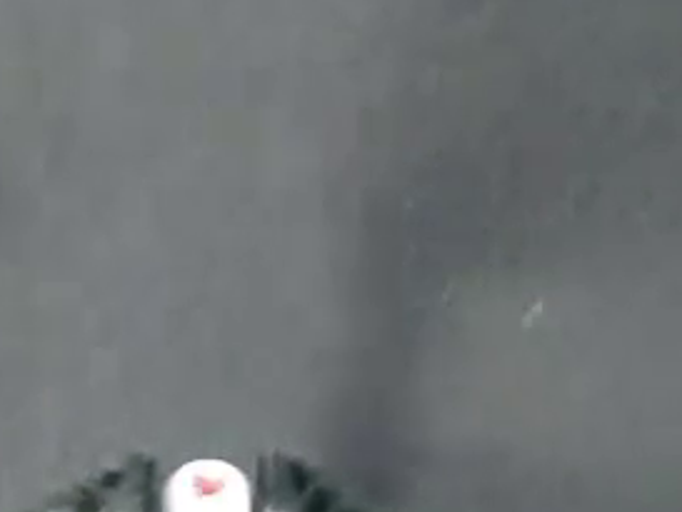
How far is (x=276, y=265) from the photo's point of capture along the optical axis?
152 millimetres

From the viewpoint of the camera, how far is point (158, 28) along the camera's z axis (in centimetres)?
14.2

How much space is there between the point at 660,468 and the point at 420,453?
0.111 ft

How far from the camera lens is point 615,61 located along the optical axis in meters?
0.144

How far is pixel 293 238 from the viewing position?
151 millimetres

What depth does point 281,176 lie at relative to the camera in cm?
14.8

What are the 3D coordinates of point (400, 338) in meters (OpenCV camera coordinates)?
(0.008, 0.011, 0.155)

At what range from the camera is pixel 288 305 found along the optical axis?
0.154 metres

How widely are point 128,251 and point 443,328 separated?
0.044 m

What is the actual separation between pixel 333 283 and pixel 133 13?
4.3 centimetres

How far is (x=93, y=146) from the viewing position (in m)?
0.146

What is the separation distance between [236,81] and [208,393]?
4.4 cm

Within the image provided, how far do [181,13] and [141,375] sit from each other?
5.0 centimetres

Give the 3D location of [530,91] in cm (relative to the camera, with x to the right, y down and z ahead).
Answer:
(2.4, -2.0, 14.5)

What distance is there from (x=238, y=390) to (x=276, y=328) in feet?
0.036

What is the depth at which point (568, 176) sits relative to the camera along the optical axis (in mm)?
149

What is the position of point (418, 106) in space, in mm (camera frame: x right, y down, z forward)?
(10, -19, 145)

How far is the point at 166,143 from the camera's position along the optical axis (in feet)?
0.480
